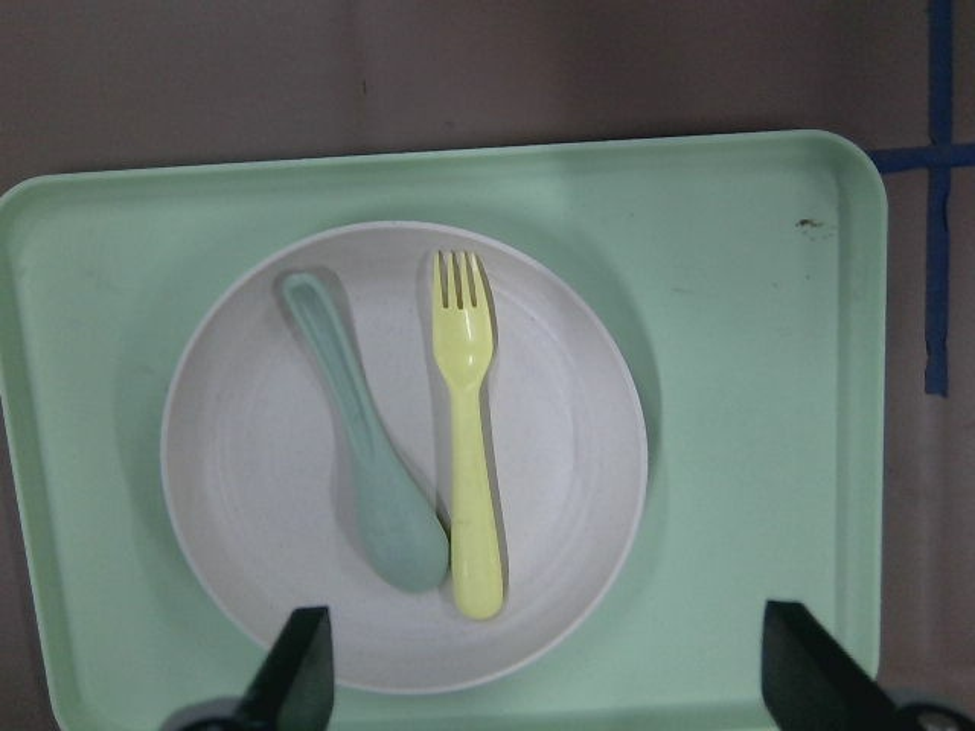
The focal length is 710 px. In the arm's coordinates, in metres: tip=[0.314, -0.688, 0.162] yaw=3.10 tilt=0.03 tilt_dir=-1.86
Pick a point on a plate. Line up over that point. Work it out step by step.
Plate: pixel (259, 486)
Spot straight below the gripper: (517, 470)
Error right in the picture ≈ -0.116 m
Error up in the picture ≈ -0.003 m
Picture right, in the arm's axes = (cos(yaw), sin(yaw)) = (cos(3.10), sin(3.10)) = (-0.999, 0.042)
Picture up, in the arm's axes = (-sin(yaw), cos(yaw)) = (-0.042, -0.999)
Move = error right × picture right + error up × picture up = -0.116 × (-0.999, 0.042) + (-0.003) × (-0.042, -0.999) = (0.116, -0.002) m
New position = tip + move = (0.314, -0.688) + (0.116, -0.002) = (0.430, -0.690) m
Length of the move = √(0.116² + (-0.002)²) = 0.116 m
Lined up before moving (within 0.02 m)? 0.116 ≥ 0.02, so no
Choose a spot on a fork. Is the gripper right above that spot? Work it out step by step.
Fork: pixel (459, 293)
Spot straight below the gripper: (517, 470)
Error right in the picture ≈ -0.023 m
Error up in the picture ≈ 0.080 m
Picture right, in the arm's axes = (cos(yaw), sin(yaw)) = (cos(3.10), sin(3.10)) = (-0.999, 0.042)
Picture up, in the arm's axes = (-sin(yaw), cos(yaw)) = (-0.042, -0.999)
Move = error right × picture right + error up × picture up = -0.023 × (-0.999, 0.042) + 0.080 × (-0.042, -0.999) = (0.020, -0.081) m
New position = tip + move = (0.314, -0.688) + (0.020, -0.081) = (0.334, -0.769) m
Length of the move = √(0.020² + (-0.081)²) = 0.083 m
Lined up (within 0.02 m)? 0.083 ≥ 0.02, so no
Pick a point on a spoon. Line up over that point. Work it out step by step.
Spoon: pixel (404, 539)
Spot straight below the gripper: (517, 470)
Error right in the picture ≈ -0.052 m
Error up in the picture ≈ -0.028 m
Picture right, in the arm's axes = (cos(yaw), sin(yaw)) = (cos(3.10), sin(3.10)) = (-0.999, 0.042)
Picture up, in the arm's axes = (-sin(yaw), cos(yaw)) = (-0.042, -0.999)
Move = error right × picture right + error up × picture up = -0.052 × (-0.999, 0.042) + (-0.028) × (-0.042, -0.999) = (0.053, 0.026) m
New position = tip + move = (0.314, -0.688) + (0.053, 0.026) = (0.367, -0.662) m
Length of the move = √(0.053² + 0.026²) = 0.059 m
Lined up before moving (within 0.02 m)? 0.059 ≥ 0.02, so no
